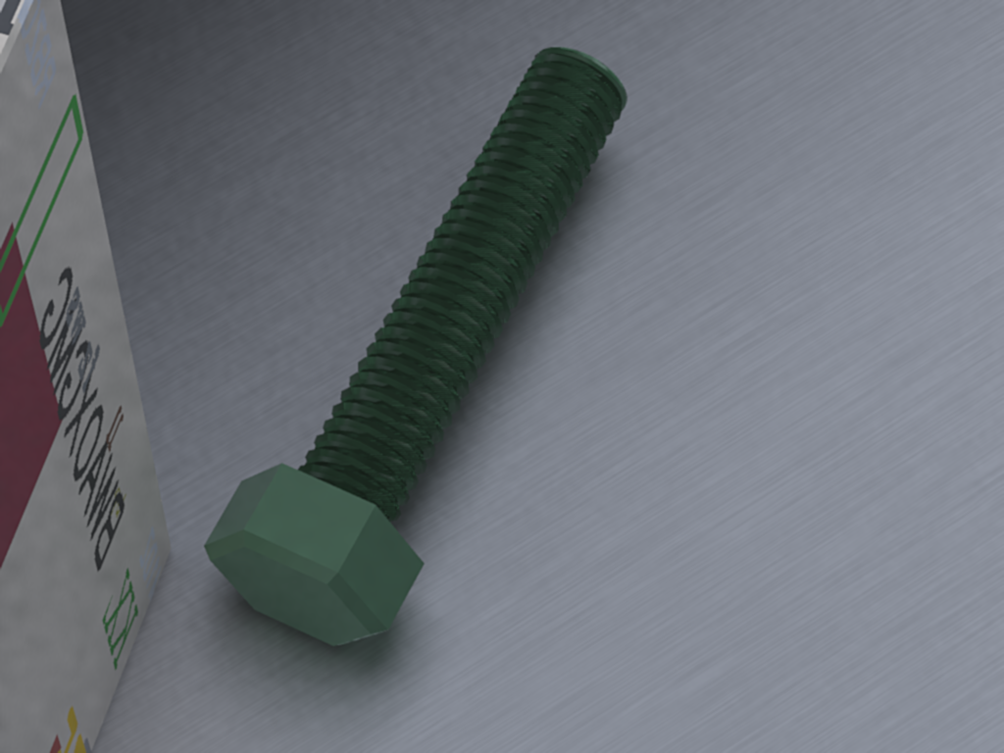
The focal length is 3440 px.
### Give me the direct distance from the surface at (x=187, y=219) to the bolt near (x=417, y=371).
2.6 inches.

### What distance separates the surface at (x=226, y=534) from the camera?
23.2 inches.

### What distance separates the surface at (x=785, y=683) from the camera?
23.8 inches.

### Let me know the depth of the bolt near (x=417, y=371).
23.8 inches.

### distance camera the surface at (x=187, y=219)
25.4 inches.

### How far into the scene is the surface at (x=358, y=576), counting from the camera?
23.0 inches.

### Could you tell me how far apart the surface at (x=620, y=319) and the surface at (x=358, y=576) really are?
3.3 inches.

